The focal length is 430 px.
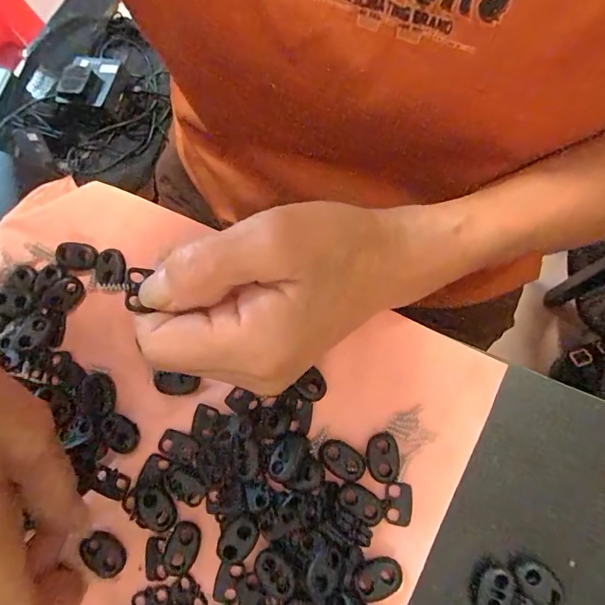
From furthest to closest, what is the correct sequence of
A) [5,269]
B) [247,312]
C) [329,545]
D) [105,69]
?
[105,69] → [5,269] → [329,545] → [247,312]

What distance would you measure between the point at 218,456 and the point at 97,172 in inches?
19.59

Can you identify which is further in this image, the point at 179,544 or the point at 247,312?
the point at 179,544

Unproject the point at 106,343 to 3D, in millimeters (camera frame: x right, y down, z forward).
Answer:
(-102, 22, 220)

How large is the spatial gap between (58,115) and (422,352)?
0.568 meters

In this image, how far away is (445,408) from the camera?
0.199 m

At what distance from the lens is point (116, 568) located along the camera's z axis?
187 millimetres

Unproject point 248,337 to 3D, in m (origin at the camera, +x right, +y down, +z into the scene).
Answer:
(-0.019, 0.013, 0.146)

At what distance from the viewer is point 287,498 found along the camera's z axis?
0.611 feet

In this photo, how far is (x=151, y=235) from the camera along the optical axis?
22.9 cm

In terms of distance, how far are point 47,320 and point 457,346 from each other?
0.674 ft

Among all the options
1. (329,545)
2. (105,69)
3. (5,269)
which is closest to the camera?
(329,545)

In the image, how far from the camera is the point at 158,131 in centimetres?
58.1

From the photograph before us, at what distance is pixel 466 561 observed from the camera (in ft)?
0.610

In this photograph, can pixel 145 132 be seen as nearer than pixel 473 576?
No

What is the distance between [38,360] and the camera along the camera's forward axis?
0.697 feet

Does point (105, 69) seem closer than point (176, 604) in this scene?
No

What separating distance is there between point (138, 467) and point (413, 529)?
12.9cm

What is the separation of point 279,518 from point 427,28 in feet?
0.703

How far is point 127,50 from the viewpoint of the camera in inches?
24.45

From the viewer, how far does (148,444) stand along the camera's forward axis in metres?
0.201

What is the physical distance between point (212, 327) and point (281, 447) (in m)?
0.077

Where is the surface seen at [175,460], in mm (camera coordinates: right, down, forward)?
(-61, 76, 199)
